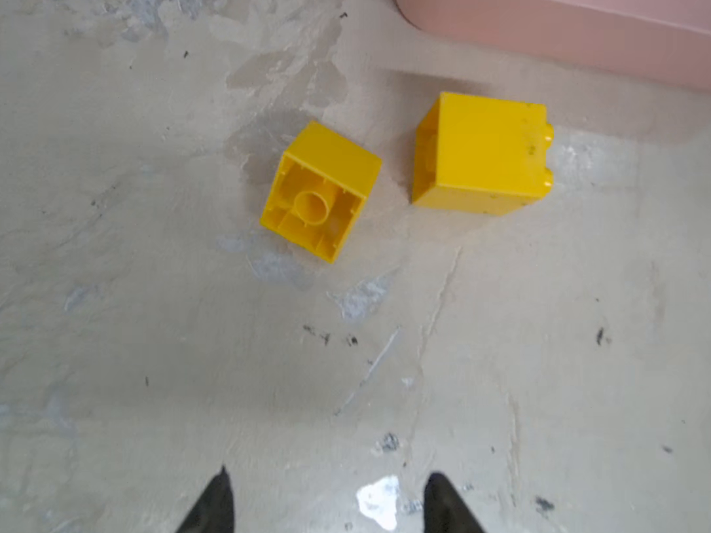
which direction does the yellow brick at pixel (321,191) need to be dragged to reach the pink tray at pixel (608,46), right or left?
Right
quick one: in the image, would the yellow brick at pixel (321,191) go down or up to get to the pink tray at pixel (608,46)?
Up
